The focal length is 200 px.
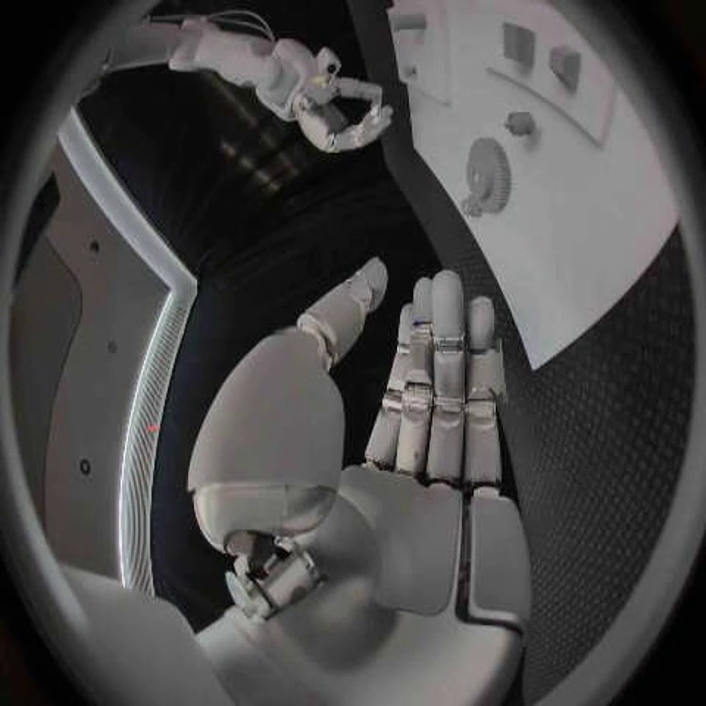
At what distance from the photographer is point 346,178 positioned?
1.243 m

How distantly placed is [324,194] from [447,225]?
132.1 cm

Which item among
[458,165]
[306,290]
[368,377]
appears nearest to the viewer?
[458,165]

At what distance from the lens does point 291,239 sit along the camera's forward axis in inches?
50.14

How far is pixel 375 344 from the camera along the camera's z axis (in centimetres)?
68.9

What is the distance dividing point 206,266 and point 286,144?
106.5cm

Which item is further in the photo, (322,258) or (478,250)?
(322,258)

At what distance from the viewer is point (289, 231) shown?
130.6 centimetres

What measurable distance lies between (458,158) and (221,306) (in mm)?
1541

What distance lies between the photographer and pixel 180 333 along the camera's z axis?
1.186m

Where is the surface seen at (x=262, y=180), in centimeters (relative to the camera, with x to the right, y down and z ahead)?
(-62.1, -93.1, 105.3)

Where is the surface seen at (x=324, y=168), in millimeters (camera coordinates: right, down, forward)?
(-212, -1025, 1138)

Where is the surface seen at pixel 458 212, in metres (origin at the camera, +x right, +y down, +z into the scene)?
(0.152, -0.165, 0.240)

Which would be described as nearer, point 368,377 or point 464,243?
point 464,243

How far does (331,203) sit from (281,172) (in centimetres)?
40.0

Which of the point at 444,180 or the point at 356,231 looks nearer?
the point at 444,180

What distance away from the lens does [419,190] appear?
361 millimetres

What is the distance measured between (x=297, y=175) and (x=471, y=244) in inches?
53.19

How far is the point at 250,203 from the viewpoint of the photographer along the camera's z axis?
1.152m

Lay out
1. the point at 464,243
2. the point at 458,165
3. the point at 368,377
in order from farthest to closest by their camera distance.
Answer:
the point at 368,377 > the point at 464,243 > the point at 458,165

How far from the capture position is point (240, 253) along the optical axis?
137.1 centimetres

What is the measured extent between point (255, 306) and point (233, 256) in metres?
0.585

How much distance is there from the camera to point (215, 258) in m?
1.341
